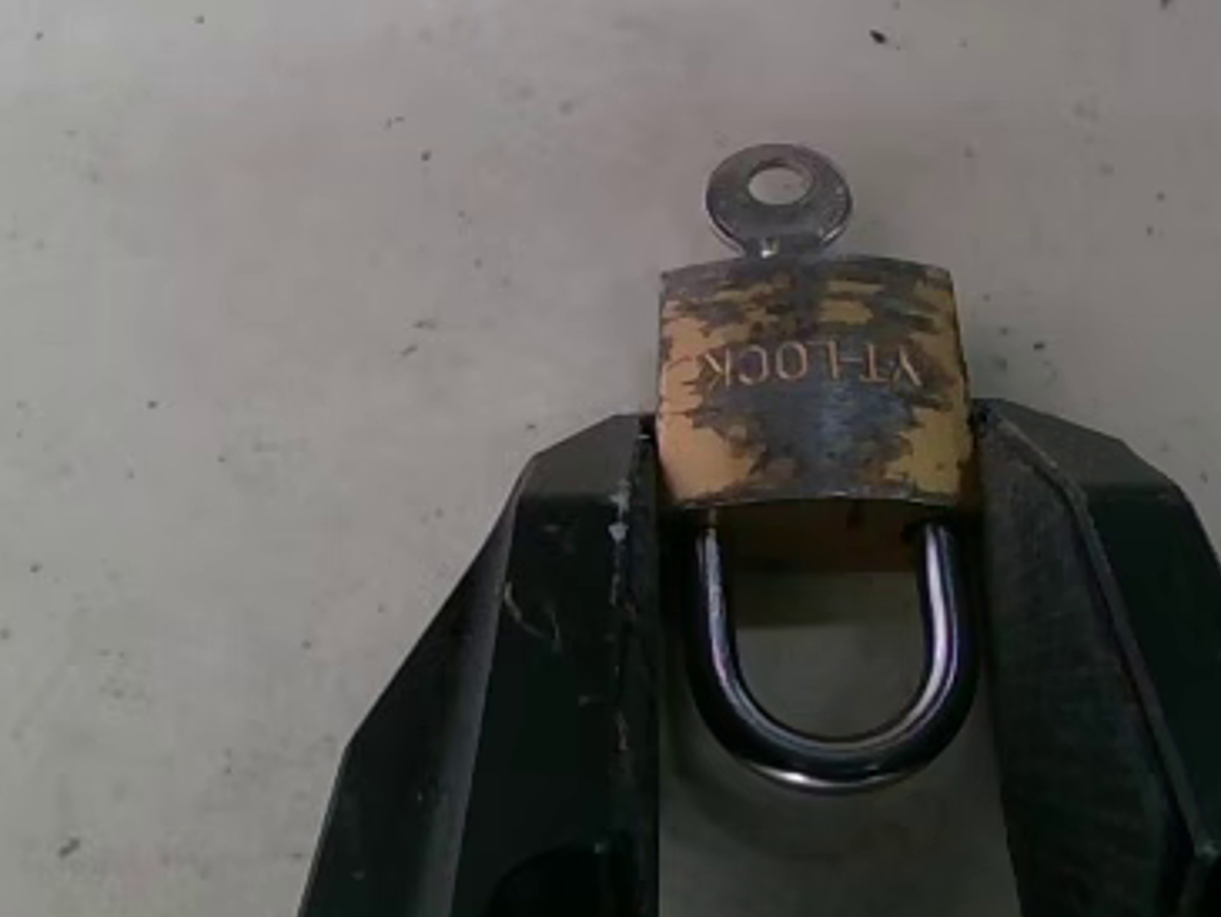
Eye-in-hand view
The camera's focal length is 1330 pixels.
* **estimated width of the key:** 12mm
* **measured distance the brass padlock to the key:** 23mm
